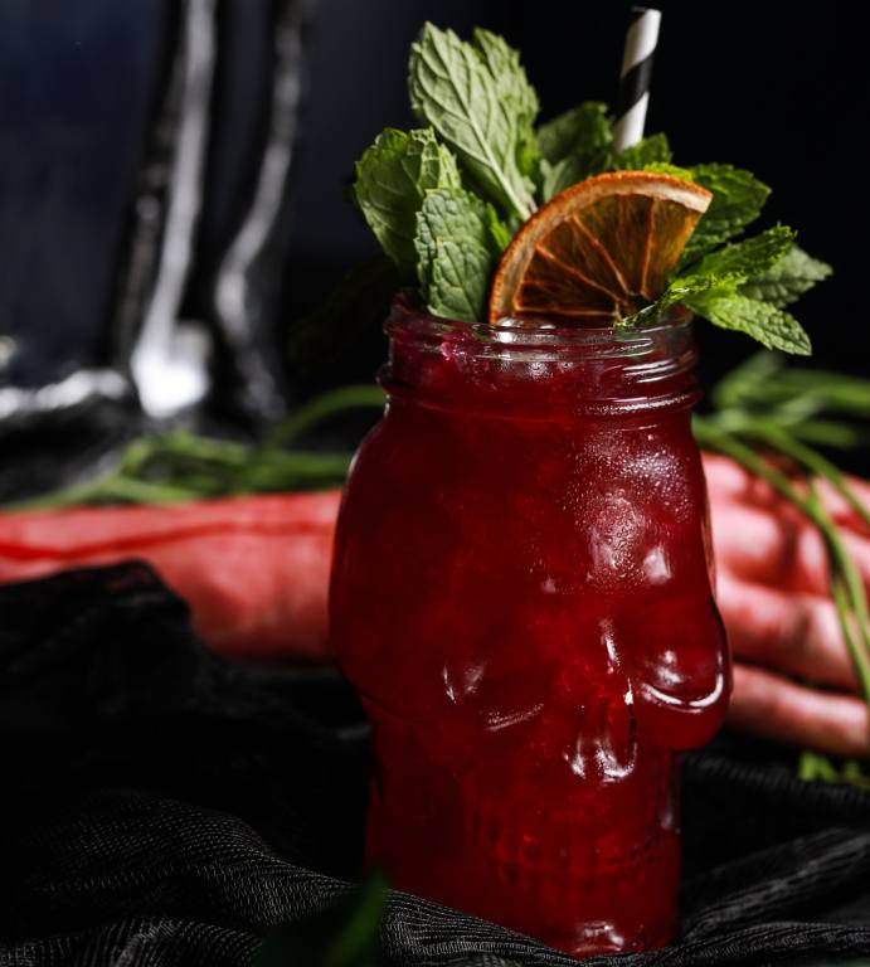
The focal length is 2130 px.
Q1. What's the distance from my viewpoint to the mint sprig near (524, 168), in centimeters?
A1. 48.4 cm from the camera.

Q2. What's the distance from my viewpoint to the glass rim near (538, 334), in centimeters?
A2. 45.2 cm from the camera.

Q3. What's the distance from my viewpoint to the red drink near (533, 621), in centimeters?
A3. 46.3 cm from the camera.

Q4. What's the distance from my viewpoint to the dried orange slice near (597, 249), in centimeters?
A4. 46.1 cm from the camera.

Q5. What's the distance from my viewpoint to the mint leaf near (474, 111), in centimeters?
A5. 47.3 cm from the camera.

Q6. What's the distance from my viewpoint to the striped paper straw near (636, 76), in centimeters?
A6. 46.7 cm from the camera.

